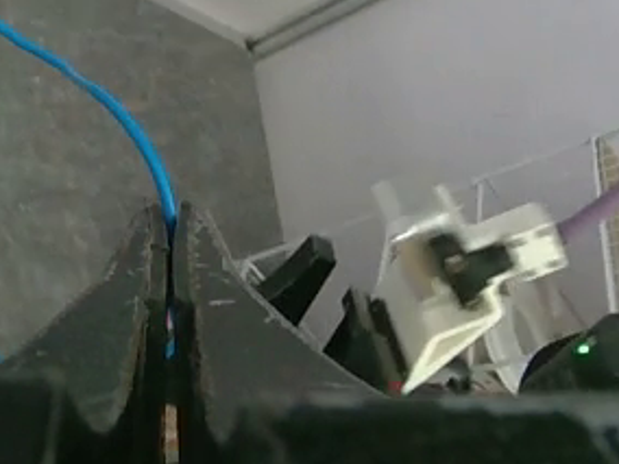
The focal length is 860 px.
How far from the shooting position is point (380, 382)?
33.2 centimetres

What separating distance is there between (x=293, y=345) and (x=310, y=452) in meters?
0.057

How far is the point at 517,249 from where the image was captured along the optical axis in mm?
321

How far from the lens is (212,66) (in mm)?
1015

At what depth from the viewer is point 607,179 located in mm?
626

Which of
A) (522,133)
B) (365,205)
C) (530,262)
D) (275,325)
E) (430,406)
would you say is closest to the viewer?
(430,406)

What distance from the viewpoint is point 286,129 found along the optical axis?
1082 millimetres

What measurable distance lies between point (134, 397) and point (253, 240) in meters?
0.908

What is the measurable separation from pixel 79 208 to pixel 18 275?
0.335ft

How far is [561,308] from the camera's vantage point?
722mm

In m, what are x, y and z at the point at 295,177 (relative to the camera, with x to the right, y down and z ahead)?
(-0.019, -0.068, 1.065)

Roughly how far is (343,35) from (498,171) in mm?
271

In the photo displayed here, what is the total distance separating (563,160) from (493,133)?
0.082 meters

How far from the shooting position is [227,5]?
1045mm

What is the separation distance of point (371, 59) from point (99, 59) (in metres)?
0.359

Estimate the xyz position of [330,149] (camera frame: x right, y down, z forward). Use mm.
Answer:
(24, -102, 1060)

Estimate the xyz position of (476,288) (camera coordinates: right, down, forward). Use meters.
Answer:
(0.059, 0.020, 0.326)

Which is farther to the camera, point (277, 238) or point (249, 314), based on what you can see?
point (277, 238)

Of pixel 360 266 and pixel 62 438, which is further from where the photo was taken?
pixel 360 266

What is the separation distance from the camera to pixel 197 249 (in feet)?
0.400

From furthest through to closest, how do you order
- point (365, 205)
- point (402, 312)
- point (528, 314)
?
point (365, 205) > point (528, 314) > point (402, 312)

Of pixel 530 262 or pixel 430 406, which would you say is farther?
pixel 530 262

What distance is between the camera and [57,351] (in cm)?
8.6
